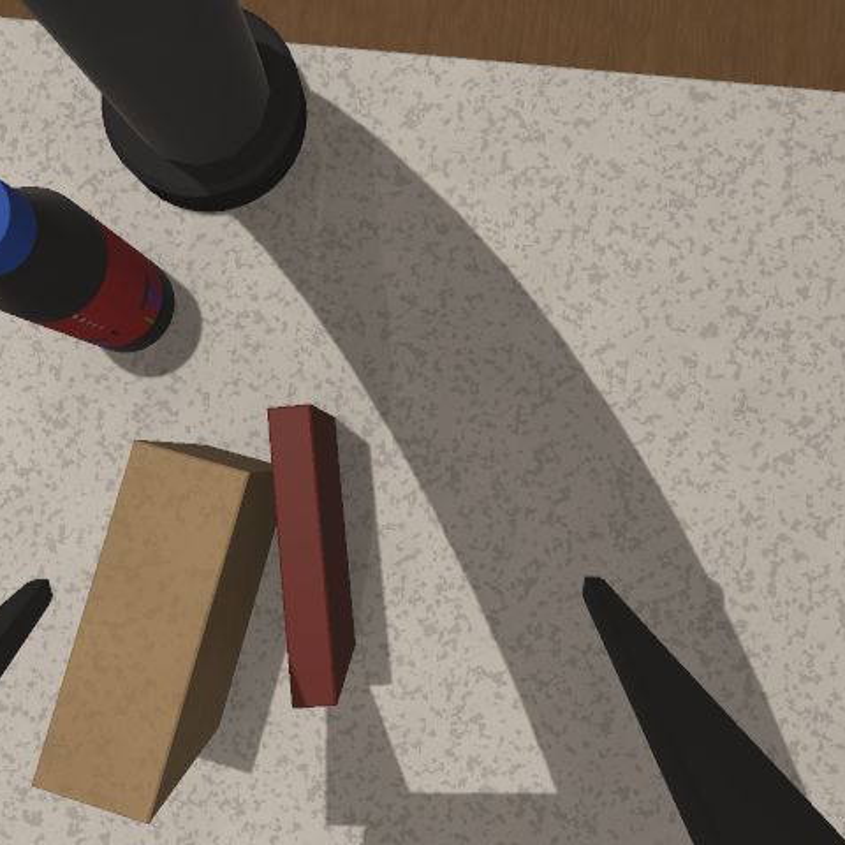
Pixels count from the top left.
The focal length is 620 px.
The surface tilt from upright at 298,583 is 90 deg.
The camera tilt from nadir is 4 deg.
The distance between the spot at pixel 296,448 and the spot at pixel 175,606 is 6.5 cm.
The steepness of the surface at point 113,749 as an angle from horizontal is 0 deg.
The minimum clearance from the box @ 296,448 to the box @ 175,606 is 0.6 cm.
